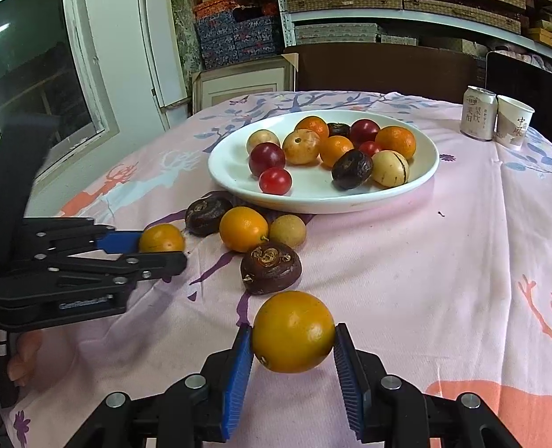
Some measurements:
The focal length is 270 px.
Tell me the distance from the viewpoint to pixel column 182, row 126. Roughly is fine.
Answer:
Roughly 59 centimeters.
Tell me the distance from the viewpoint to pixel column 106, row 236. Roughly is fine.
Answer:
Roughly 18 centimeters.
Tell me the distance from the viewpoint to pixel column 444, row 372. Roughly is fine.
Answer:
Roughly 11 centimeters.
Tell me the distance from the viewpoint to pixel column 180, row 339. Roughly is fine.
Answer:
Roughly 16 centimeters.
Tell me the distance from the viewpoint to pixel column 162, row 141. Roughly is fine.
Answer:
Roughly 52 centimeters.
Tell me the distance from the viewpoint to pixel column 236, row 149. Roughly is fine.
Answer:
Roughly 34 centimeters.
